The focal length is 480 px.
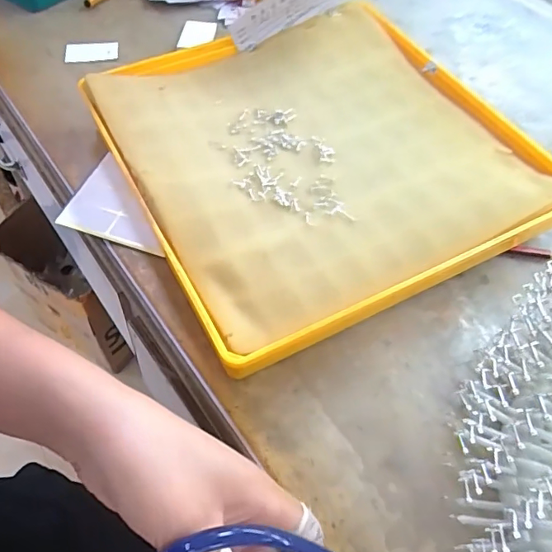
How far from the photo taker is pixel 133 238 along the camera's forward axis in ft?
1.084

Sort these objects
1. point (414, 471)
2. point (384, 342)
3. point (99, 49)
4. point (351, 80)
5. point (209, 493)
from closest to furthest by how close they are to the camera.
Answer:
point (209, 493) < point (414, 471) < point (384, 342) < point (351, 80) < point (99, 49)

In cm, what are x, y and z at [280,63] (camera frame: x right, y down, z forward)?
(0.3, -18.3, 41.7)

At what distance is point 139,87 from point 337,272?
218 millimetres

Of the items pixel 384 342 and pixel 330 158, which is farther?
pixel 330 158

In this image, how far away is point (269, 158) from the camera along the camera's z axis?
353 millimetres

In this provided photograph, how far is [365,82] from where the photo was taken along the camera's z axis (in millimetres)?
394

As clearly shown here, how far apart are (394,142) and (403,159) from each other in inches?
0.69

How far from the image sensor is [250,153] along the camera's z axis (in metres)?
0.355

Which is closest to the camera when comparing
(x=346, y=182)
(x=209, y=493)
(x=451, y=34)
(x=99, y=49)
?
(x=209, y=493)

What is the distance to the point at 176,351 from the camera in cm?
29.4

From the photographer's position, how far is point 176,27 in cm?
49.9

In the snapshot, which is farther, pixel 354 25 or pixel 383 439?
pixel 354 25

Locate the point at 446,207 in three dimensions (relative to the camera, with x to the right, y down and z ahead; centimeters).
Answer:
(11.4, -4.6, 33.4)

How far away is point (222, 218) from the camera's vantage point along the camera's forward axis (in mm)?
309

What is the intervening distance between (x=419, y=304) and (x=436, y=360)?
4.1cm

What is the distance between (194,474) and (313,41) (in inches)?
14.76

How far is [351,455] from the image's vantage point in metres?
0.265

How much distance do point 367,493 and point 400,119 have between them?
0.271 m

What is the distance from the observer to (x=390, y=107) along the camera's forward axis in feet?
1.263

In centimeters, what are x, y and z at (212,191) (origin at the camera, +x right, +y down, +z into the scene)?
(-4.3, -5.6, 31.9)

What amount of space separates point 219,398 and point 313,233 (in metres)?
0.123

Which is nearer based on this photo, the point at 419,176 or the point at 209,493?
the point at 209,493
